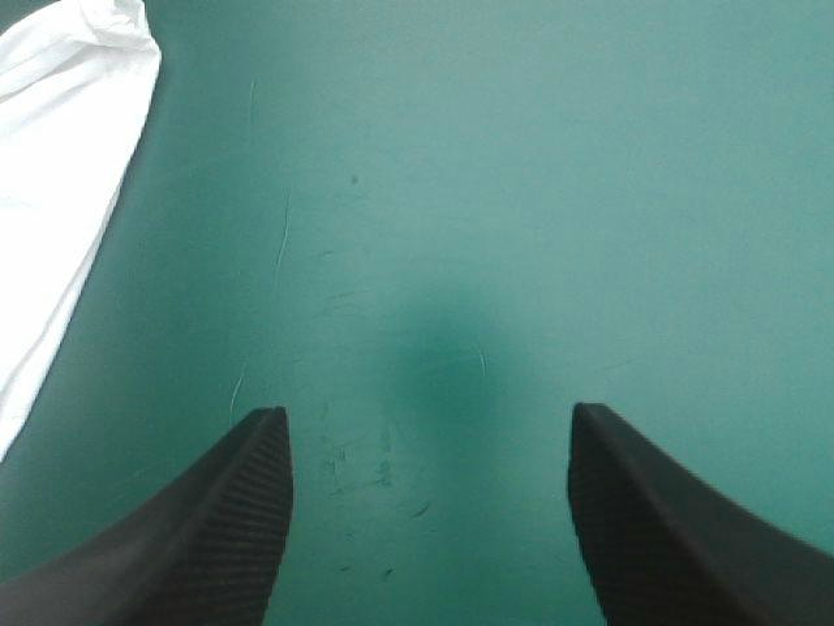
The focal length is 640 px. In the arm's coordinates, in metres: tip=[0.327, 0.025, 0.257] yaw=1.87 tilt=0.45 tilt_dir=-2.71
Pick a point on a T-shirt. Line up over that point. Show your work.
T-shirt: pixel (54, 170)
Going straight down, the gripper lands at: (441, 384)
Gap right in the picture ≈ -0.183 m
Gap up in the picture ≈ 0.097 m
Picture right, in the arm's axes = (cos(yaw), sin(yaw)) = (cos(1.87), sin(1.87)) = (-0.295, 0.956)
Picture up, in the arm's axes = (-sin(yaw), cos(yaw)) = (-0.956, -0.295)
Move = gap right × picture right + gap up × picture up = -0.183 × (-0.295, 0.956) + 0.097 × (-0.956, -0.295) = (-0.039, -0.204) m
Target = tip + move = (0.327, 0.025) + (-0.039, -0.204) = (0.288, -0.179) m
Length of the move = √((-0.039)² + (-0.204)²) = 0.208 m
Lined up before the move (within 0.02 m)? 0.208 ≥ 0.02, so no
